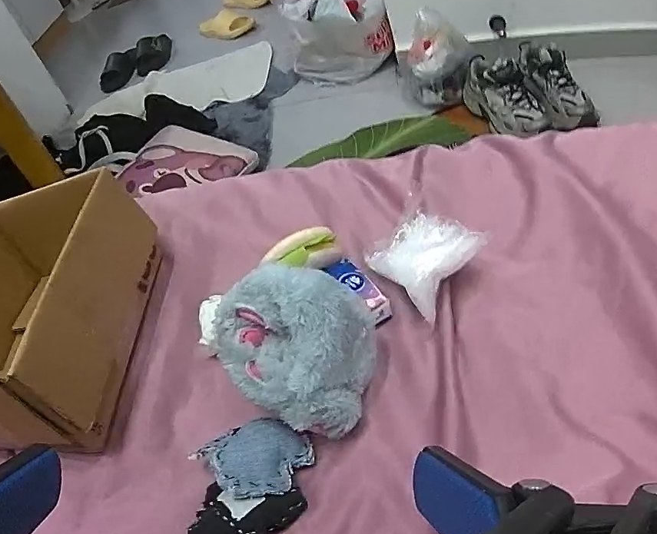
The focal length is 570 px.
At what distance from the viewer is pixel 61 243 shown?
47.4 centimetres

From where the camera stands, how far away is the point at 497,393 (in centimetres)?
31.6

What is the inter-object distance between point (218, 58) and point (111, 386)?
154.9cm

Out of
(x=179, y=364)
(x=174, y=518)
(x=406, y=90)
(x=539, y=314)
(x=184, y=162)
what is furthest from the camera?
(x=406, y=90)

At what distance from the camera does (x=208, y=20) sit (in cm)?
201.3

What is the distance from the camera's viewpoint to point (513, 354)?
32.9 cm

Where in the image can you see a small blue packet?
(355, 285)

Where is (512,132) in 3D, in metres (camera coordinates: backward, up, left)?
(-1.099, 0.272, -0.376)

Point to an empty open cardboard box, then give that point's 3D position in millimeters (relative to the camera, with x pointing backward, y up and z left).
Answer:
[43,327], at (-318, -36, 173)

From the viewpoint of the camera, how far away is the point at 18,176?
1.282 m

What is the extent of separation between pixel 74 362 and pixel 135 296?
8.8 cm

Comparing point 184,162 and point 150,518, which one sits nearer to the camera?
point 150,518

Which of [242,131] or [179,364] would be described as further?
[242,131]

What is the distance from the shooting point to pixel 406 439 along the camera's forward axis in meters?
0.314

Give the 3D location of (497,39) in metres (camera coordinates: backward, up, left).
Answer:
(-1.252, 0.539, -0.415)

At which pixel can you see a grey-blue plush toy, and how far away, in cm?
[297,349], 30.4 cm

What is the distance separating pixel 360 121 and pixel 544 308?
104.9 centimetres

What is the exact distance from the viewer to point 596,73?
123.4 cm

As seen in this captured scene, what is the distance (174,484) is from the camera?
32.7cm

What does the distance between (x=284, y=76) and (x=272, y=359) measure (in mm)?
1358
